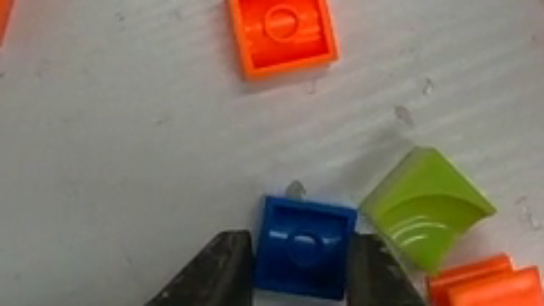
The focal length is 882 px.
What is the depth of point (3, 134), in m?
0.15
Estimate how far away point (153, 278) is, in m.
0.15
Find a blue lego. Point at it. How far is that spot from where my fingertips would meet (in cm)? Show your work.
Where the fingertips would meet: pixel (311, 252), depth ~ 14.9 cm
Blue lego: pixel (304, 243), depth ~ 14.9 cm
Ahead = object depth - fingertip depth = 14.9 - 14.9 = 0.0 cm
Right of the fingertips ~ -0.1 cm
Down from the fingertips ~ -0.2 cm
Distance = sqrt(ahead**2 + right**2 + down**2) = sqrt(0.0**2 + (-0.1)**2 + (-0.2)**2) = 0.2 cm
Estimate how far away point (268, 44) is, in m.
0.15
